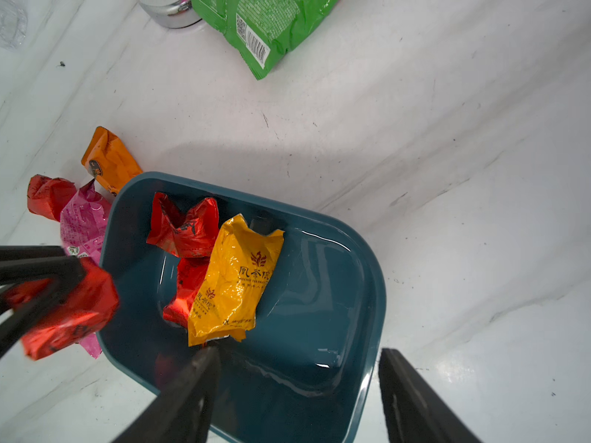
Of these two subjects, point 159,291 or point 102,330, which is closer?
point 102,330

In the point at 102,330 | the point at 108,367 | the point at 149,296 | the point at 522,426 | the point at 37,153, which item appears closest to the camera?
the point at 522,426

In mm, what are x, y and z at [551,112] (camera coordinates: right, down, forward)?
(183, -73, 173)

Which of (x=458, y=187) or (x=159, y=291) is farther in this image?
(x=159, y=291)

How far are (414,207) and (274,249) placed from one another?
0.12m

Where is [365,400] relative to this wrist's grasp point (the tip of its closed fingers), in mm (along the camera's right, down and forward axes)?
(39, 50, 53)

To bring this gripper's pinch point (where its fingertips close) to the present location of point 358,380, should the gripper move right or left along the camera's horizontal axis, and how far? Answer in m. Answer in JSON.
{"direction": "right", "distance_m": 0.038}

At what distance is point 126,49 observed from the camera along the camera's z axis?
0.32m

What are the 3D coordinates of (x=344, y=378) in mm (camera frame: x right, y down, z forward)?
(41, 124, 209)

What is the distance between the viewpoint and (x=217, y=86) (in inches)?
10.63

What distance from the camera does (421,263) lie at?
7.78 inches

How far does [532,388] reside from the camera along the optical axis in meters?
0.17

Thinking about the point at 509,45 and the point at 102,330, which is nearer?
the point at 509,45

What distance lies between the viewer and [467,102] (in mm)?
190

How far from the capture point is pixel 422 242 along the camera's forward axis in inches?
7.79

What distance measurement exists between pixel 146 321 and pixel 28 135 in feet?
1.17

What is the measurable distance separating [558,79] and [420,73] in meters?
0.09

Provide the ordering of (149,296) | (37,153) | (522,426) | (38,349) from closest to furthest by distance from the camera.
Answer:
(38,349)
(522,426)
(149,296)
(37,153)

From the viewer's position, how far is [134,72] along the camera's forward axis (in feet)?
1.03

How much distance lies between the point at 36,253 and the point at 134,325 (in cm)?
12.3

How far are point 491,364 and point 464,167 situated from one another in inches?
5.45

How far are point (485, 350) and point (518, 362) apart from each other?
0.067 feet

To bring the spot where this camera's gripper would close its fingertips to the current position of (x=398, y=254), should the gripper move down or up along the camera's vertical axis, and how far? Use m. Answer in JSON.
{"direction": "up", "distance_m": 0.025}

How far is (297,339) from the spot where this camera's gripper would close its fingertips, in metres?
0.14

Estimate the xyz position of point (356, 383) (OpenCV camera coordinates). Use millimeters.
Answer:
(41, 101, 165)

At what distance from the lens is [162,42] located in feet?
0.99

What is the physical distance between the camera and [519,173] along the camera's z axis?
7.01 inches
